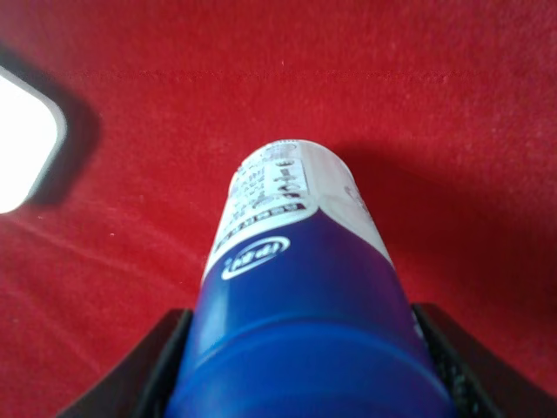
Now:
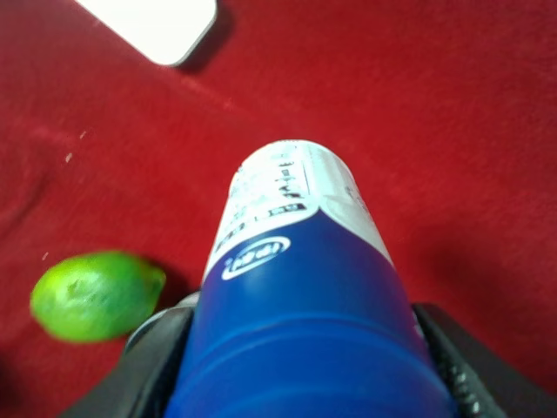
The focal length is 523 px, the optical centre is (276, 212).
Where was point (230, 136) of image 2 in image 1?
[118, 287]
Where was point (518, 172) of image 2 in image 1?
[529, 308]
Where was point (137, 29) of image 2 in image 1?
out of view
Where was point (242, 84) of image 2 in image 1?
[124, 216]
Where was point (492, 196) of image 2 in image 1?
[493, 341]
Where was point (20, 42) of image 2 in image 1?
out of view
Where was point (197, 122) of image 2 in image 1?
[69, 272]
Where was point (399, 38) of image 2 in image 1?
[344, 132]
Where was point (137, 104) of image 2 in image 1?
out of view
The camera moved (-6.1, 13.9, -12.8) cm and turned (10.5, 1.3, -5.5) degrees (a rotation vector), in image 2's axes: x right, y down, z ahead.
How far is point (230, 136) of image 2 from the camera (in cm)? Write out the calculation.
Match in image 1: (118, 287)
Lens distortion: small
Without the rotation = (118, 287) rotated by (-10.5, -1.3, 5.5) degrees = (86, 372)
Parallax in y = 372 - 136 = 236 px
Pixels from centre = 372 - 212 = 160 px
Depth = (focal length * move down - pixels from centre * move ahead) / parallax = (523 * 13.9 - 160 * (-12.8)) / 236 = (7269.7 - (-2048)) / 236 = 9317.7 / 236 = 39.5 cm
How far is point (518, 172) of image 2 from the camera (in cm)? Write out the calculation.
Match in image 1: (529, 308)
Lens distortion: small
Without the rotation = (529, 308) rotated by (-10.5, -1.3, 5.5) degrees = (513, 435)
Parallax in y = 435 - 172 = 263 px
Pixels from centre = 435 - 212 = 223 px
Depth = (focal length * move down - pixels from centre * move ahead) / parallax = (523 * 13.9 - 223 * (-12.8)) / 263 = (7269.7 - (-2854.4)) / 263 = 10124.1 / 263 = 38.5 cm
